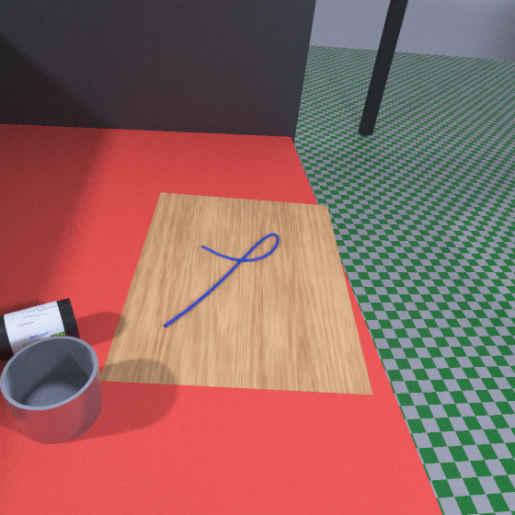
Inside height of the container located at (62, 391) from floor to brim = 6.2 centimeters
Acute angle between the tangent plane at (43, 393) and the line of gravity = 90°
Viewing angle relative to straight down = 52°
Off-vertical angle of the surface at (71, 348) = 1°
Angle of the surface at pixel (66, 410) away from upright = 1°
